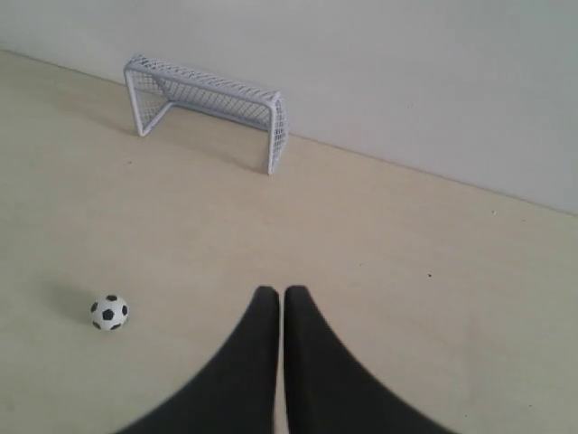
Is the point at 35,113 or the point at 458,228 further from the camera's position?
the point at 35,113

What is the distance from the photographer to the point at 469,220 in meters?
0.596

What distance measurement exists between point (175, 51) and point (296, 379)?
24.54 inches

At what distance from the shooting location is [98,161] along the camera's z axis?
1.999 ft

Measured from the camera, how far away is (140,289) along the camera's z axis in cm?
49.3

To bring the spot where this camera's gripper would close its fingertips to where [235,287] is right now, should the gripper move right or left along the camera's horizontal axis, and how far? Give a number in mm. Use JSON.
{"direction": "left", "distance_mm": 58}

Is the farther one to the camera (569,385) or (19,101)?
(19,101)

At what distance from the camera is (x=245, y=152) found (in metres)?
0.644

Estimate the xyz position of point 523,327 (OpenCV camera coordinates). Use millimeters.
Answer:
(263, 144, 501)

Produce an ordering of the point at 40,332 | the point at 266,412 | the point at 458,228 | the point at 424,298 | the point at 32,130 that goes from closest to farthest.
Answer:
1. the point at 266,412
2. the point at 40,332
3. the point at 424,298
4. the point at 458,228
5. the point at 32,130

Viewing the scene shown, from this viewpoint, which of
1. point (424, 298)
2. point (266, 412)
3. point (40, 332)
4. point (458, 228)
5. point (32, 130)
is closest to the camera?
point (266, 412)

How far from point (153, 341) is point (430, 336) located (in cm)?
29.2

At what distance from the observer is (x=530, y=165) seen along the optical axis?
0.576 meters

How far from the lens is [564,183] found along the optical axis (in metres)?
0.580

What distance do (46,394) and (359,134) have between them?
0.477 m

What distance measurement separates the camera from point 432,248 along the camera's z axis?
561 mm

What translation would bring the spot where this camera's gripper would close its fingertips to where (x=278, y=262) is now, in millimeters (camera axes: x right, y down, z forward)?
(-10, 45, 408)

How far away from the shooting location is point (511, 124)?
1.774ft

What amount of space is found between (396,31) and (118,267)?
0.411m

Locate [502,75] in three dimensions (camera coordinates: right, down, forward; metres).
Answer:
(0.239, -0.136, 0.499)

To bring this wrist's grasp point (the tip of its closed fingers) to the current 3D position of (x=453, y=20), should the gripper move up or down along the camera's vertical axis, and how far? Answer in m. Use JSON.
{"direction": "up", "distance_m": 0.219}

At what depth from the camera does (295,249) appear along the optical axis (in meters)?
0.544

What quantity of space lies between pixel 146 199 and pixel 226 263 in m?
0.142

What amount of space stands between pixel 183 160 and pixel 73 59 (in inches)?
10.71

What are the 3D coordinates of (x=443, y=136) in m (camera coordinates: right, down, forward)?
(0.205, -0.081, 0.586)

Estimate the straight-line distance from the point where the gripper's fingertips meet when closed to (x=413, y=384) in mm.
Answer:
387

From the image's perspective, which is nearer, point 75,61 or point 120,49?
point 120,49
